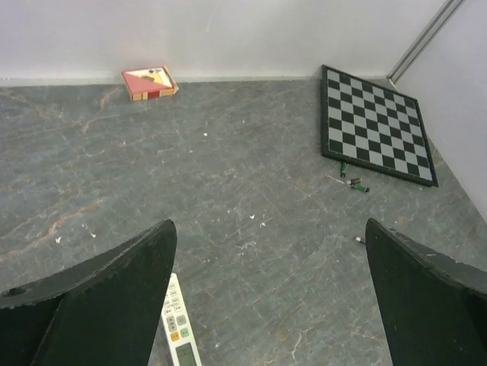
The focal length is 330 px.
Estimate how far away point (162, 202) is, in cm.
58.0
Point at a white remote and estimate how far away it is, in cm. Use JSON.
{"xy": [182, 343], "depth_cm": 46.4}
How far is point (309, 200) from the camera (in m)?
0.686
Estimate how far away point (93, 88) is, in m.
0.652
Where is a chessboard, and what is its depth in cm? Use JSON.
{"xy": [372, 131], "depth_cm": 83.3}
